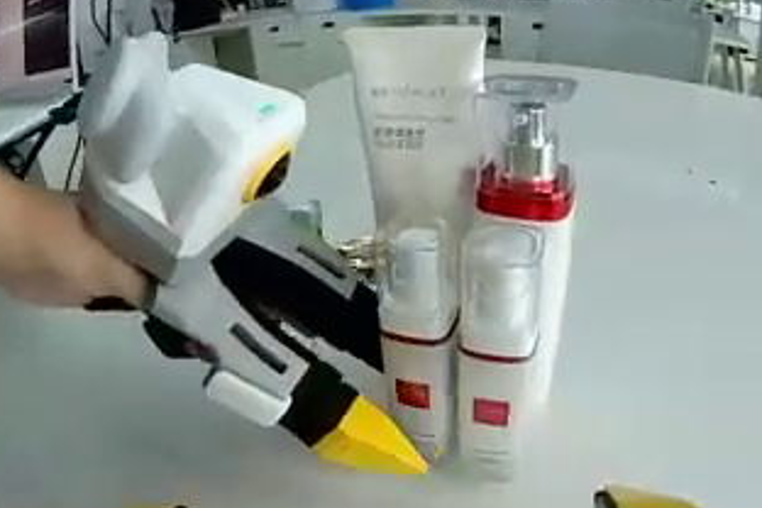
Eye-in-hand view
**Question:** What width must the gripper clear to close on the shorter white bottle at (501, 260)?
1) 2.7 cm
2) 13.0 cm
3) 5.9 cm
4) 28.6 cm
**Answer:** 1) 2.7 cm

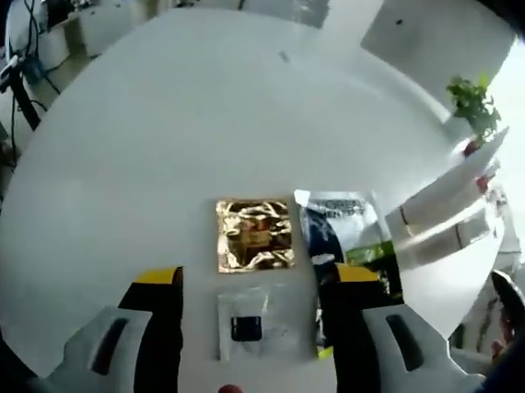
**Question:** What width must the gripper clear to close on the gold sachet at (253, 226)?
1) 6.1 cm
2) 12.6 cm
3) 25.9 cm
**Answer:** 1) 6.1 cm

